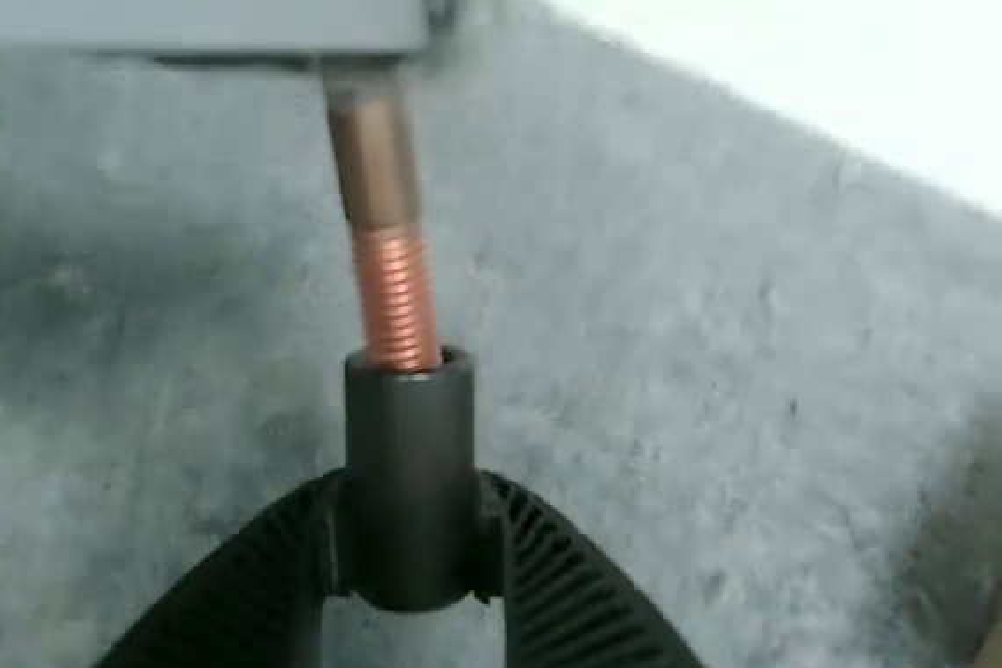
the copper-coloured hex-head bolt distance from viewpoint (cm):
10.3
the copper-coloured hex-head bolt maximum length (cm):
3.8
